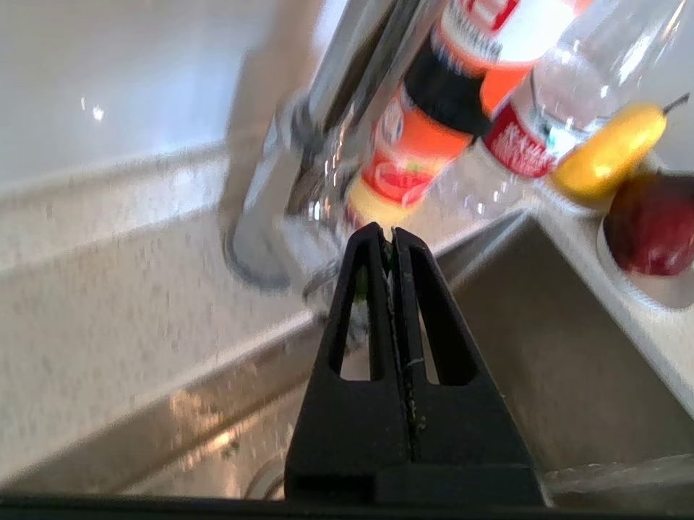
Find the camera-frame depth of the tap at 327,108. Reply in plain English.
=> Relative to the camera, the tap at 327,108 sits at a depth of 18.4cm.
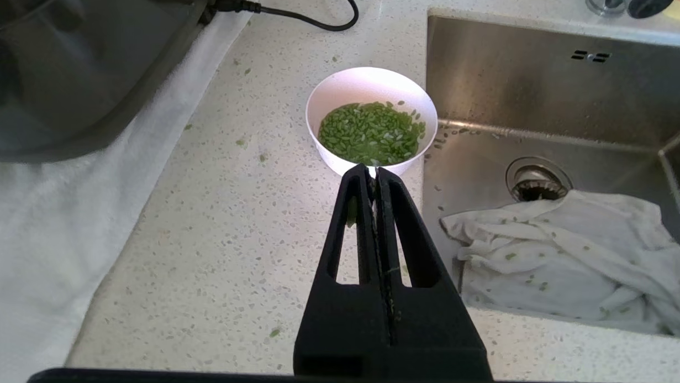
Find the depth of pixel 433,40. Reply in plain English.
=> Relative to the camera, pixel 433,40 sits at a depth of 48.8cm.
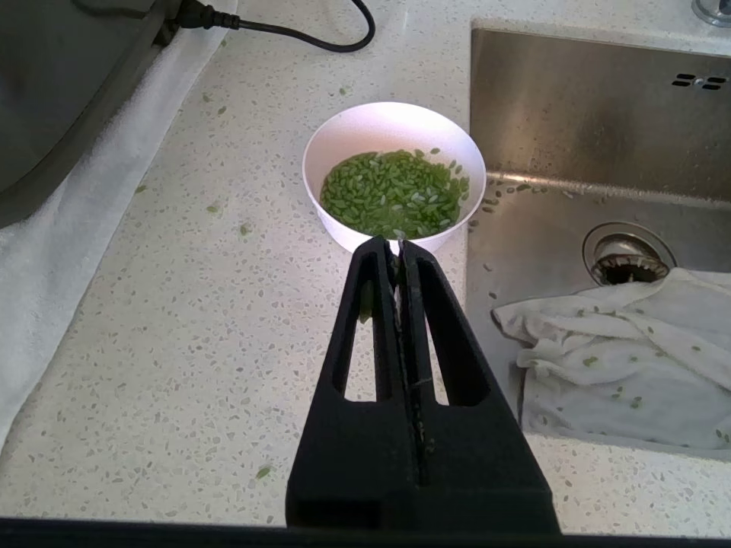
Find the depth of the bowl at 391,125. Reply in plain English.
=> Relative to the camera, the bowl at 391,125 sits at a depth of 37.5cm.
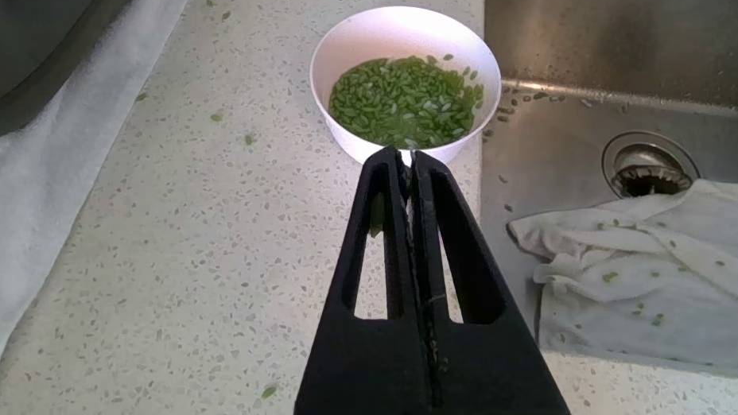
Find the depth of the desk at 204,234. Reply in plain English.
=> Relative to the camera, the desk at 204,234 sits at a depth of 33.7cm.
